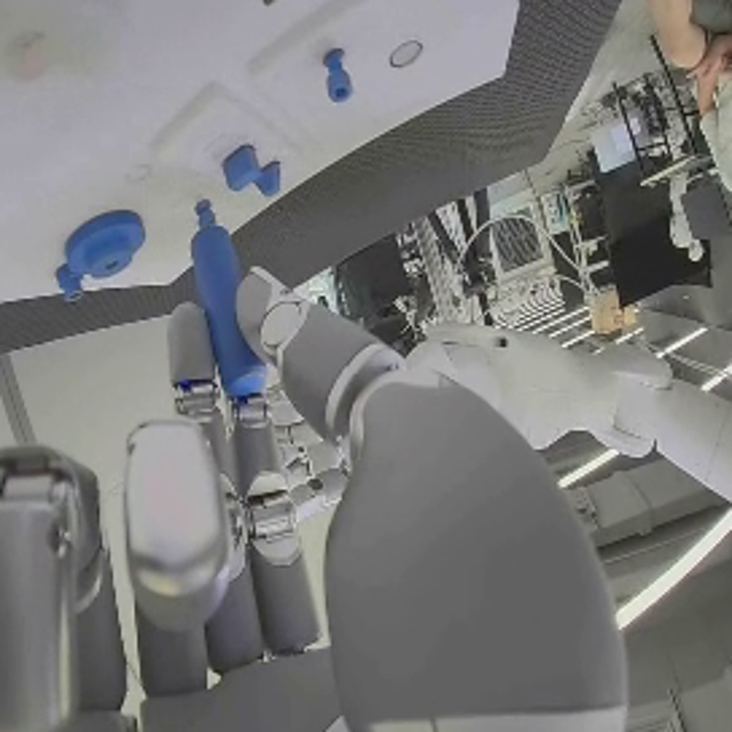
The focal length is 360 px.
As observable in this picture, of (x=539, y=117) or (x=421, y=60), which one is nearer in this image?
(x=421, y=60)

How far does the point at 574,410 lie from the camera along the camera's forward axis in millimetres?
376

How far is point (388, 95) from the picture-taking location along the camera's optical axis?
9.79 inches

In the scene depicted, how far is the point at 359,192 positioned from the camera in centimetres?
44.2

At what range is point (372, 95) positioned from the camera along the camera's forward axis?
24.0 cm

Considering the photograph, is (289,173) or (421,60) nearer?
(421,60)

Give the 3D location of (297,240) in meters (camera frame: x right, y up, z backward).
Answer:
(-0.097, 0.148, -0.517)

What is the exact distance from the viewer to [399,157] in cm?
38.4

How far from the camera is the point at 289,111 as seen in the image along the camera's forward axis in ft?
0.711

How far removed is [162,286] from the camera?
0.406m

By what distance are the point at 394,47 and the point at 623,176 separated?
10.141 ft

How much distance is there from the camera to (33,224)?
16.1 centimetres

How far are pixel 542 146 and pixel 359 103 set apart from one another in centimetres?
41.6

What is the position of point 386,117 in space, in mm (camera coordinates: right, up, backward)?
(20, 166, -281)

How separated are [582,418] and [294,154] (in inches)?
14.68

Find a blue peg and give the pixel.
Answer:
[222,313]

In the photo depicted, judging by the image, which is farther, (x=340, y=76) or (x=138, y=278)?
(x=138, y=278)

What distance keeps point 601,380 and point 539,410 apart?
10.9 cm
